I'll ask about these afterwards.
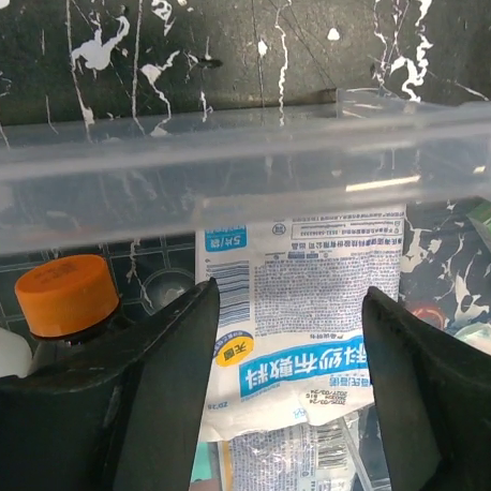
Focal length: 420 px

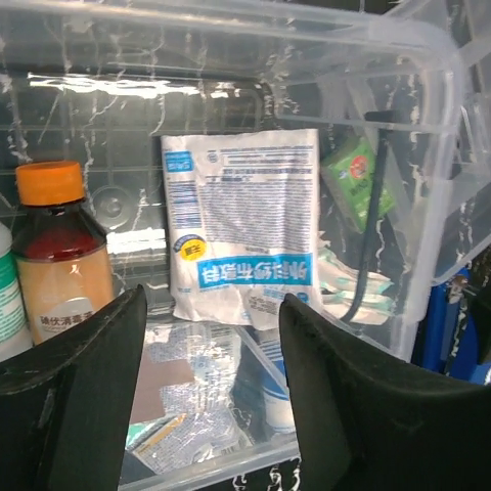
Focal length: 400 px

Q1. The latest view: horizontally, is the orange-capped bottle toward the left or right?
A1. left

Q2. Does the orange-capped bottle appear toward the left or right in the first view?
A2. left

